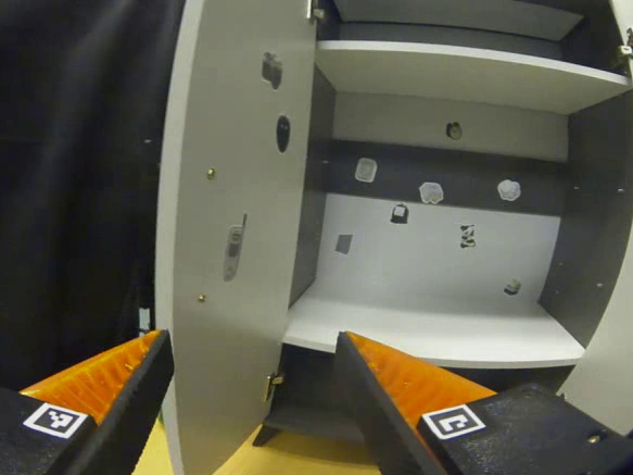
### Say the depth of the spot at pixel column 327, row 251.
~71.4 centimetres

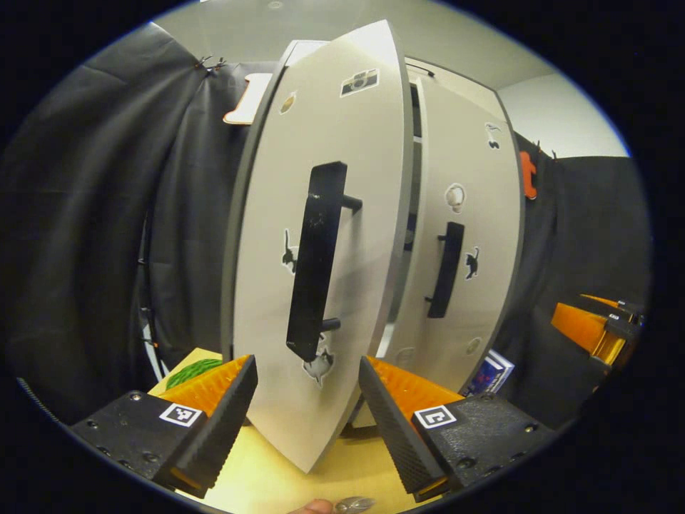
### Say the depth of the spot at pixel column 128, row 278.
~44.4 centimetres

